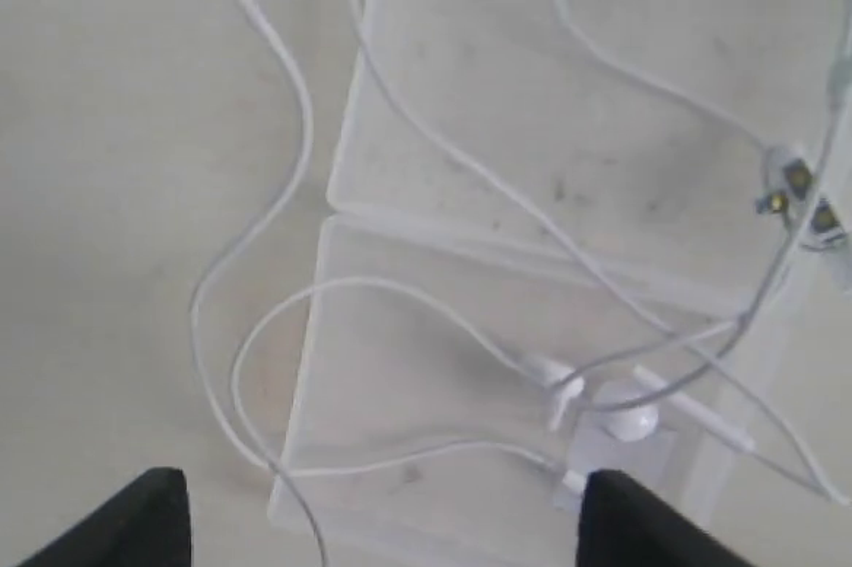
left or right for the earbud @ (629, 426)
right
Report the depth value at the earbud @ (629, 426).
about 19.7cm
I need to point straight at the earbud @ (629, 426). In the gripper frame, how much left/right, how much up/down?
6.7cm to the right, 2.2cm down
